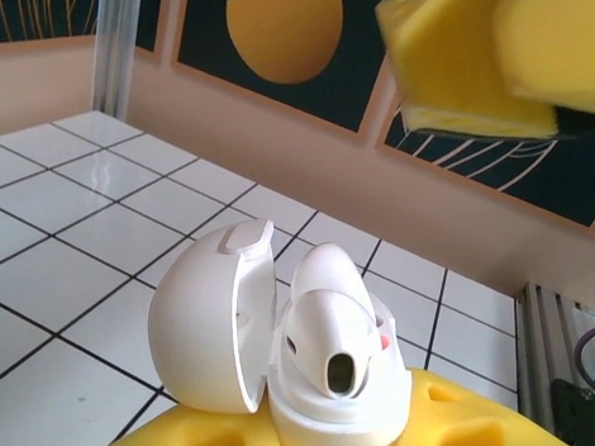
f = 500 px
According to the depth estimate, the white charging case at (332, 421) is 6.5cm from the camera.
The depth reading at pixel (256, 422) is 6.9cm.
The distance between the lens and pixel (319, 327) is 6.7cm.
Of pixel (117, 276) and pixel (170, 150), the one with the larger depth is pixel (170, 150).
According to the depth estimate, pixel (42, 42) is 68.7cm from the camera.
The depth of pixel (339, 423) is 6.4cm.
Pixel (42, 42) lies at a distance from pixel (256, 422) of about 75.6cm.
